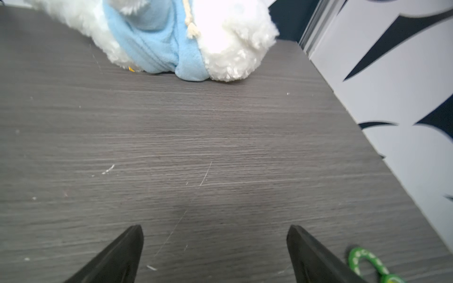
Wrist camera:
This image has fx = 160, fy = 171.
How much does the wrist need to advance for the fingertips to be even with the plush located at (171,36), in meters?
0.151 meters from the fingertips.

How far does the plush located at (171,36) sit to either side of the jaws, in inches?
About 2.2 inches to the left.

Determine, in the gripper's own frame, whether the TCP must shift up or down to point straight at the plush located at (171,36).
The gripper should go up.

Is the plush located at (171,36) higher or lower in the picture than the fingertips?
In the picture, the plush located at (171,36) appears higher than the fingertips.

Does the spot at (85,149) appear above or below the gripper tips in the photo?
In the photo, the spot at (85,149) is above the gripper tips.

